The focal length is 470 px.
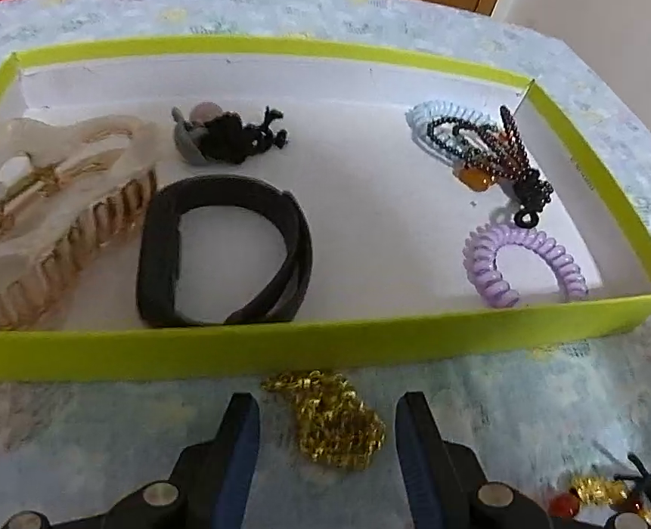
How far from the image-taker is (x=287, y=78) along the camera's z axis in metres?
0.215

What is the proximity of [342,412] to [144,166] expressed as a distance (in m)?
0.095

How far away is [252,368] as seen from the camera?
0.127 meters

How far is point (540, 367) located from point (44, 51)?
25.2 centimetres

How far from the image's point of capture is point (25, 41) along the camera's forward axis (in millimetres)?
236

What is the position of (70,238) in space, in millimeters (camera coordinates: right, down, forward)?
(-70, -8, 115)

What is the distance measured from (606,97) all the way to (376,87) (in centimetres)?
26.1

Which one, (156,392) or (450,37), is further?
(450,37)

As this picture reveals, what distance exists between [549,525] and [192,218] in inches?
5.67

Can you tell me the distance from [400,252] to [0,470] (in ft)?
0.507

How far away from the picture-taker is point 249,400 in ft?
0.367

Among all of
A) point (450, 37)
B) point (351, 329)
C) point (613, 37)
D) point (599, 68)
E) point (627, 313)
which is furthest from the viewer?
point (599, 68)

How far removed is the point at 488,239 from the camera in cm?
18.0

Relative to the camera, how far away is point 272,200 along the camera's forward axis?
0.161 metres

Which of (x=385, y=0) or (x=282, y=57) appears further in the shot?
(x=385, y=0)

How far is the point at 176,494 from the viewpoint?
0.074 meters

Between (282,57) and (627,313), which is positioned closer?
(627,313)

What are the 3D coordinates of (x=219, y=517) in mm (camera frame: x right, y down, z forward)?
(-19, 45, 73)

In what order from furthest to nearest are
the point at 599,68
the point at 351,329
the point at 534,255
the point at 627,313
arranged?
the point at 599,68 > the point at 534,255 > the point at 627,313 > the point at 351,329

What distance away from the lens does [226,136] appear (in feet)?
0.576

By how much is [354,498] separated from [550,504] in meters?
0.065

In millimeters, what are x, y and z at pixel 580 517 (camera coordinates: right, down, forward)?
(84, 82, 120)

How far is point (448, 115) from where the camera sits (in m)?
0.236
